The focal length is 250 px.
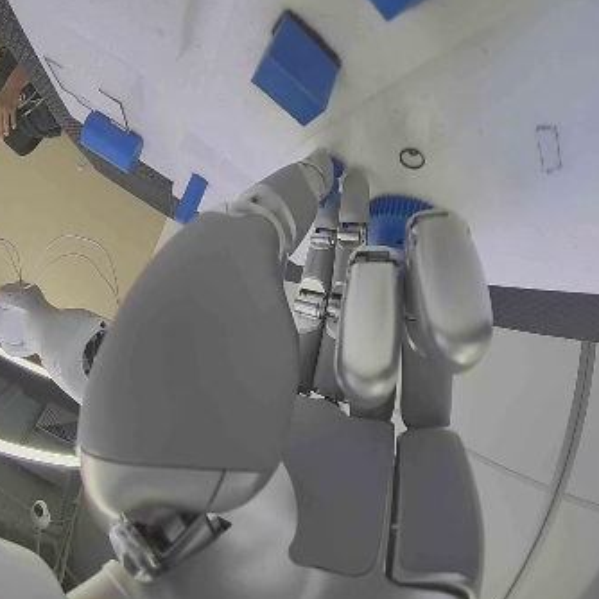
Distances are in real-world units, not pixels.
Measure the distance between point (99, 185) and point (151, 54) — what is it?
1.827 m

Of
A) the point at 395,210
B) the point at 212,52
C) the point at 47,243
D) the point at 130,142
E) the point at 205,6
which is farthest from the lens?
the point at 47,243

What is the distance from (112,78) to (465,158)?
18.7 cm

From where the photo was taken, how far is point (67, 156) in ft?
3.489

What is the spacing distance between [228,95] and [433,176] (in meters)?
0.100

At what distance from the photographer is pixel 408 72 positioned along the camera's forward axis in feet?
0.178

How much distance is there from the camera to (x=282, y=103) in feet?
0.205

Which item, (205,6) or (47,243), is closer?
(205,6)

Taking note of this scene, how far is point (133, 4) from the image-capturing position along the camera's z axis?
0.051m

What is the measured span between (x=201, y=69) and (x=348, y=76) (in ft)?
0.235

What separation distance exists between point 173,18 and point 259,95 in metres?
0.044

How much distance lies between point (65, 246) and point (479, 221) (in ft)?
6.201

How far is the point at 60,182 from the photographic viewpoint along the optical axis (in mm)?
1064

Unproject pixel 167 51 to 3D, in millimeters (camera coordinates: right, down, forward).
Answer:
(-57, -88, 74)

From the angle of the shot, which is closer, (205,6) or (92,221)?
(205,6)

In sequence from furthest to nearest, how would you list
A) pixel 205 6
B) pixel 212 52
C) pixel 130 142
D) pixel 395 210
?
pixel 130 142 > pixel 395 210 > pixel 212 52 > pixel 205 6

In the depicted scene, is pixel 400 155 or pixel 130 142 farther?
pixel 130 142

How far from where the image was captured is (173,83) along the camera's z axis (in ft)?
0.324

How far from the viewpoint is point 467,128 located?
67mm

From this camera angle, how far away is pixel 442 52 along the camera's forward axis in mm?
44

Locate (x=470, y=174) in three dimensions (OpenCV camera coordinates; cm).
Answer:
(7.4, -3.9, 8.5)

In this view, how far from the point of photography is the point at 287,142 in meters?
0.114

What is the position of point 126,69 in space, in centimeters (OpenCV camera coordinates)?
(-10.0, -10.7, 9.2)
